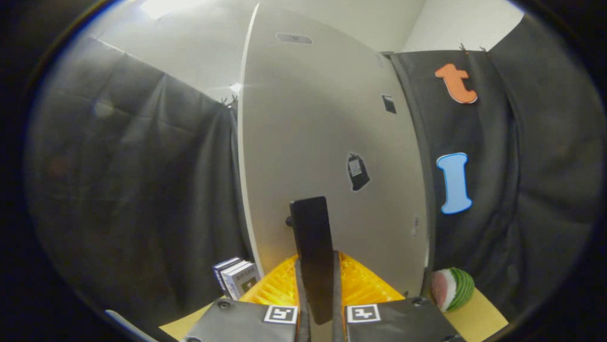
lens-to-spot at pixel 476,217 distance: 60.9 cm
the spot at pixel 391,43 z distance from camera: 178.0 cm
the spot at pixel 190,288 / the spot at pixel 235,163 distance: 79.8 cm
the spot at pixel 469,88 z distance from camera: 60.8 cm
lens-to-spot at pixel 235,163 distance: 106.6 cm
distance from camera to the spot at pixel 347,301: 7.5 cm
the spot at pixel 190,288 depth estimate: 60.2 cm
